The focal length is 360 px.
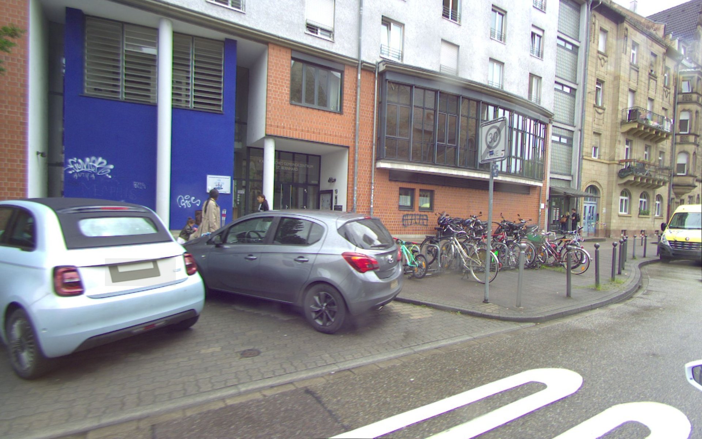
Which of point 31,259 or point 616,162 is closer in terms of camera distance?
point 31,259

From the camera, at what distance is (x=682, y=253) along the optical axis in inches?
557

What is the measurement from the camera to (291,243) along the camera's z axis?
4.80 metres

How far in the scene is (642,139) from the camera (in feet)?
96.2

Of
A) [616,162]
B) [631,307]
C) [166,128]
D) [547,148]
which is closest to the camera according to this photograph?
[631,307]

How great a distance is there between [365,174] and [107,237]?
13.0 m

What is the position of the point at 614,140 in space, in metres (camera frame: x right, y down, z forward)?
(19.50, -5.85, 26.87)

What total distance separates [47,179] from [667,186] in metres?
44.8

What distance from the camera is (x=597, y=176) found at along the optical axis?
1048 inches

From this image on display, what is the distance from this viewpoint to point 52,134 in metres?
12.4

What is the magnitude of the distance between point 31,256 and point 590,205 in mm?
31330

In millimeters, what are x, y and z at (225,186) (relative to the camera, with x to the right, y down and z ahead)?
(-4710, -1262, 13180)

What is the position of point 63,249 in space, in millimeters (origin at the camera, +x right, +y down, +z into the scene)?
(-2626, 237, 3252)

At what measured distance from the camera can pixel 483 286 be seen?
6.07 meters

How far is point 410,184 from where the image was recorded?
17.3m

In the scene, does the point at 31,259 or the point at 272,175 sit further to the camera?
the point at 272,175

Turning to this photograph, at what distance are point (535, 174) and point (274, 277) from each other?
21.0 m

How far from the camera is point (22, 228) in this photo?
343cm

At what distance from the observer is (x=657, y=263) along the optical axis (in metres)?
13.0

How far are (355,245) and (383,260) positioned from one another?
0.52 m

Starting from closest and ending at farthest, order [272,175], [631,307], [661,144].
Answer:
1. [631,307]
2. [272,175]
3. [661,144]

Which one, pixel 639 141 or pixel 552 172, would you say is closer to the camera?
pixel 552 172

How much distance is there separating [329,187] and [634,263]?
12351 mm
